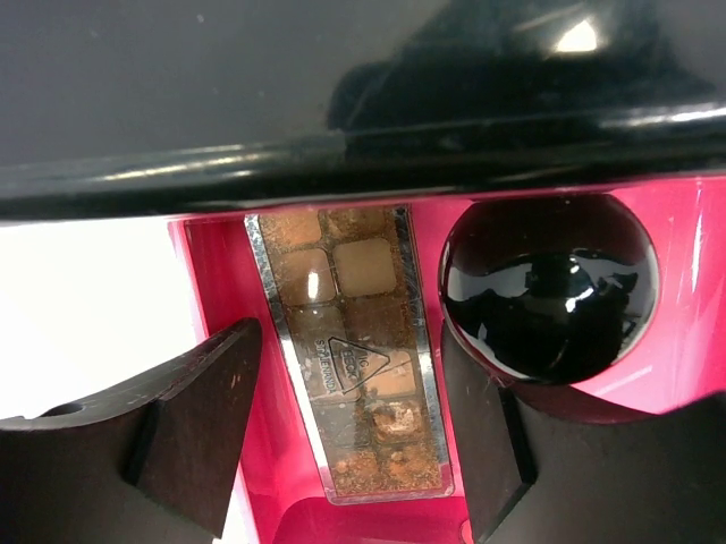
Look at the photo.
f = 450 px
what depth is point 594,473 at
I need it in cm.
5.3
Using depth, how far is point 699,353 from point 386,518, in cm?
13.0
Depth-wise, which is further back, point 408,206 or point 134,442?
point 408,206
Say the depth of point 699,353. I need it in cm.
14.7
